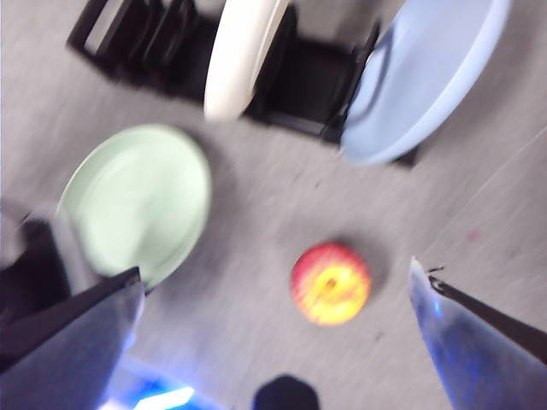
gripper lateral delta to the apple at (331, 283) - 4.4 centimetres right.
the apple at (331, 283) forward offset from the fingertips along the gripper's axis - 16.7 centimetres.
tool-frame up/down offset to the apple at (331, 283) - 11.0 centimetres down.
